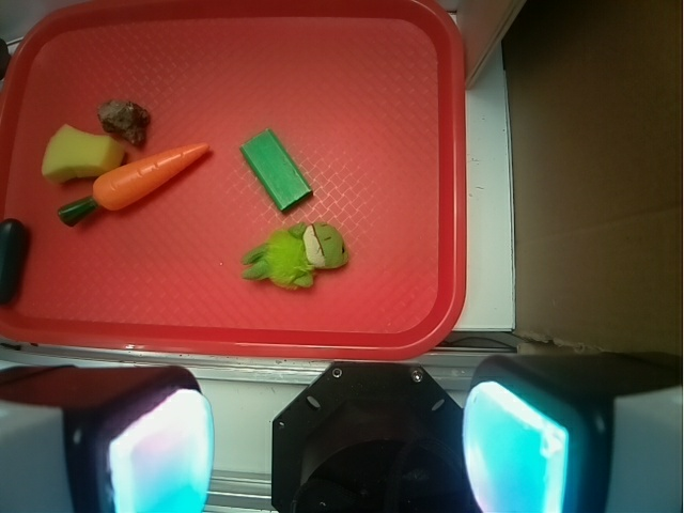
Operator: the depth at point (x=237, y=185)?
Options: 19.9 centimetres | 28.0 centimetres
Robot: 28.0 centimetres
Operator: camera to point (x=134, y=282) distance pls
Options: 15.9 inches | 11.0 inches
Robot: 11.0 inches
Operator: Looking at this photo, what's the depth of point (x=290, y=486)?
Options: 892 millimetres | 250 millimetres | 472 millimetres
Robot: 250 millimetres
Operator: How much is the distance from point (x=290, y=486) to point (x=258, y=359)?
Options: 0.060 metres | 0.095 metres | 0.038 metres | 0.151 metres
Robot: 0.095 metres
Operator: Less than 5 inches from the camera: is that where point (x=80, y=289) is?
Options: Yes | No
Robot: No
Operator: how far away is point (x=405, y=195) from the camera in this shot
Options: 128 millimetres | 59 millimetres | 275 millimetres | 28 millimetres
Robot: 275 millimetres
